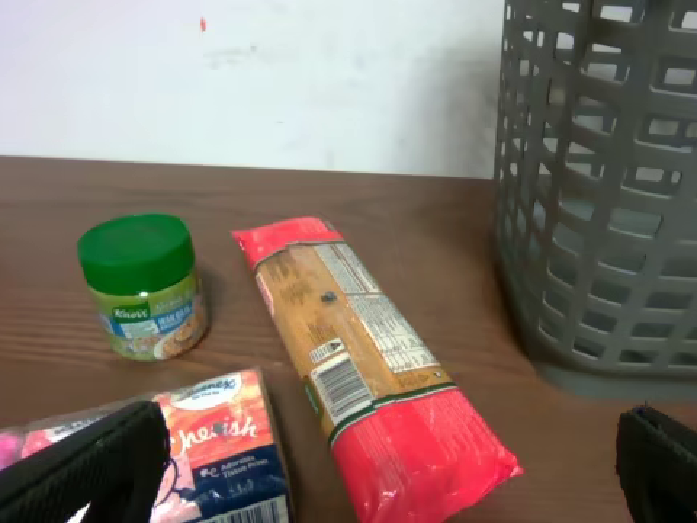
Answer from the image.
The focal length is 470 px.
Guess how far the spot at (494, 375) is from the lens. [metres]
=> 0.321 metres
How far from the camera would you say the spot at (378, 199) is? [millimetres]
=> 553 millimetres
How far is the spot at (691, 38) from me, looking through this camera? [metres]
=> 0.167 metres
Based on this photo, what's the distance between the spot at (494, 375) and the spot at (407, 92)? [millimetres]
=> 370 millimetres
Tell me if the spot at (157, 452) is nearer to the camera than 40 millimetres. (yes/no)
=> No
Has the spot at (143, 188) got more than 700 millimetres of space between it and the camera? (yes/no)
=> No
